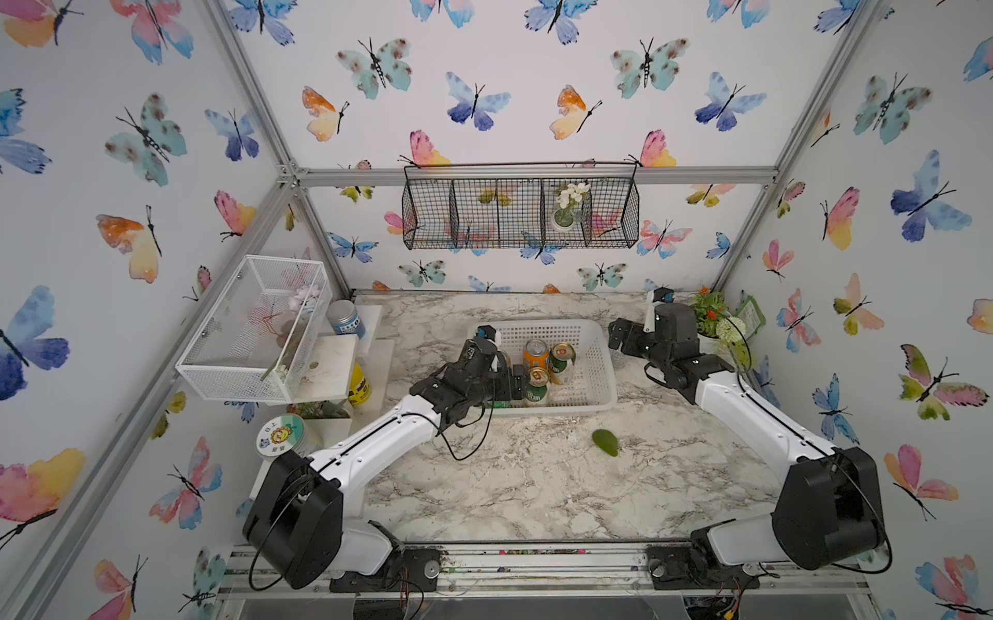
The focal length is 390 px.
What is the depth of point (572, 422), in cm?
95.6
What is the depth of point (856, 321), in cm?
75.7
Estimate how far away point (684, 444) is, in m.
0.918
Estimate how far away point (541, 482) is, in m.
0.863
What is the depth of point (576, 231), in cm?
101.2
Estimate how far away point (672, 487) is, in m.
0.858
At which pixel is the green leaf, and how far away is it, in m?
(607, 443), 0.911 m
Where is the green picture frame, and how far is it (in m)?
(751, 312), 1.104 m
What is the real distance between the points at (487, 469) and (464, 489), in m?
0.067
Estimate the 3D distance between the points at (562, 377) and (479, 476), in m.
0.308
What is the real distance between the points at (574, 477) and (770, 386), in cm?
59.4
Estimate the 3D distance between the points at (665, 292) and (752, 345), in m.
0.542
